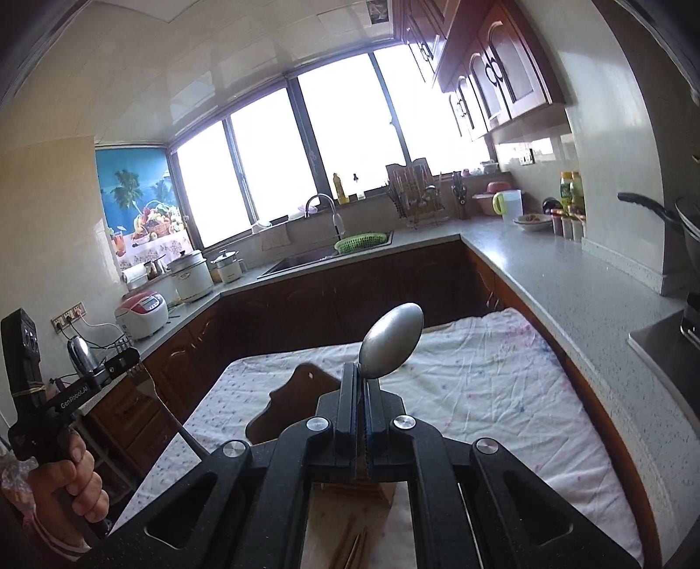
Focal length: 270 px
> Which is more close to camera, pixel column 231, row 247 or pixel column 365, row 238?
pixel column 365, row 238
> Which is more close to camera, pixel column 351, row 324 or pixel column 456, row 268?
pixel column 456, row 268
> Which is more close to camera, pixel column 409, row 211 or pixel column 182, row 356?
pixel column 182, row 356
> What distance is pixel column 176, row 412 from the camera at (feet)? No need to be exact. Number only.
3
> how far pixel column 182, row 356 from pixel column 351, row 324
(in feet) No need to be exact. Number only.
3
> How far from pixel column 409, row 211 is pixel column 231, row 247 (feet)? No need to be exact. Number only.
5
